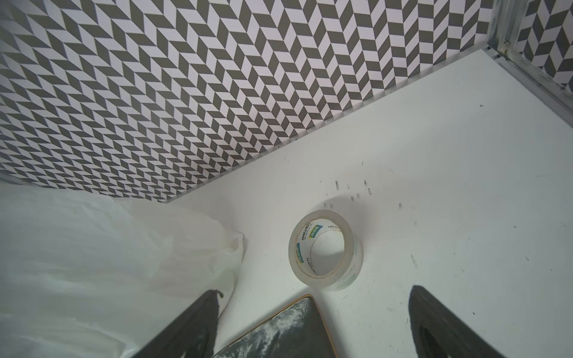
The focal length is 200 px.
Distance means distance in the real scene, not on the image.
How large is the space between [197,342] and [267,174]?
0.40 metres

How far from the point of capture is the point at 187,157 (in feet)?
1.76

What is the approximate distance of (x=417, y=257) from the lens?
10.17 inches

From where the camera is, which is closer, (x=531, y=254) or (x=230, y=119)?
(x=531, y=254)

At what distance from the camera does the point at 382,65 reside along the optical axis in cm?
40.5

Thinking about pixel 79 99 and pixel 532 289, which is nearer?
pixel 532 289

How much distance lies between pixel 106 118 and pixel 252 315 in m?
0.49

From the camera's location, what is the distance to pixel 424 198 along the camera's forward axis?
0.942ft

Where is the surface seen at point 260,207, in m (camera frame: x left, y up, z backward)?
(0.088, -0.047, -0.430)

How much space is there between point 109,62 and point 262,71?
268 mm

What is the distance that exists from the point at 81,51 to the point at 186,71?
0.523 feet

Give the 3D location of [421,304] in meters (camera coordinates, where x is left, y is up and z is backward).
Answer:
(-0.048, -0.045, -0.080)

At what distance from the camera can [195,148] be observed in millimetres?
516

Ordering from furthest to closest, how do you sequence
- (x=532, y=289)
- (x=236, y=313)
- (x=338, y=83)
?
(x=338, y=83), (x=236, y=313), (x=532, y=289)

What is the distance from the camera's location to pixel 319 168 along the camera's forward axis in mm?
405

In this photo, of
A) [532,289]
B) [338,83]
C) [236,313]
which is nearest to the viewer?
[532,289]

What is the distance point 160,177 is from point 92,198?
40.4cm

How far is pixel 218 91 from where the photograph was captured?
0.41 meters

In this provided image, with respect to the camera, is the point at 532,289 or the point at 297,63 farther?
the point at 297,63

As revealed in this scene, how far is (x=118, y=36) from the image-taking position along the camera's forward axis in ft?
1.08

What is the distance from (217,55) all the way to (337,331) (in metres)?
0.46

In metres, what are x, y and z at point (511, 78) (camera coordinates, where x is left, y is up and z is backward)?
(-0.330, 0.158, -0.314)

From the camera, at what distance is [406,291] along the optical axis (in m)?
0.25
